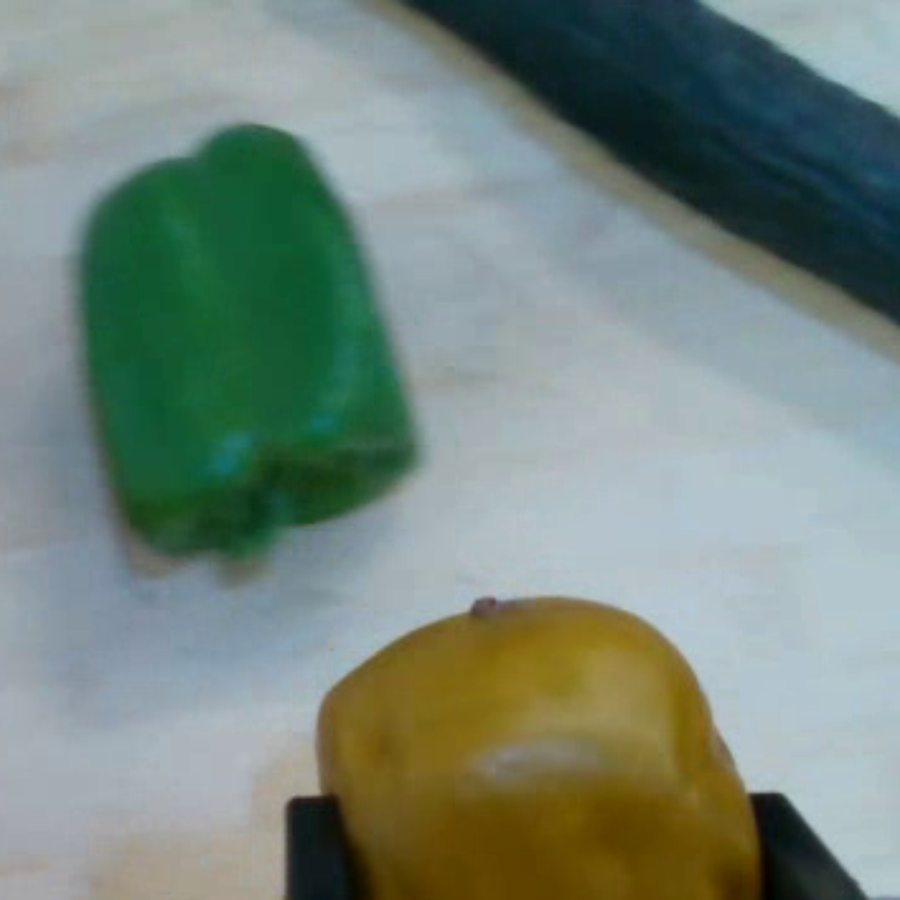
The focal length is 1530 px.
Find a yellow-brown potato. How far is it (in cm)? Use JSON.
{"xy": [545, 840], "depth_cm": 15.5}
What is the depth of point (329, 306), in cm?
28.9
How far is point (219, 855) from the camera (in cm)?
34.3
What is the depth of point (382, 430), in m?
0.295
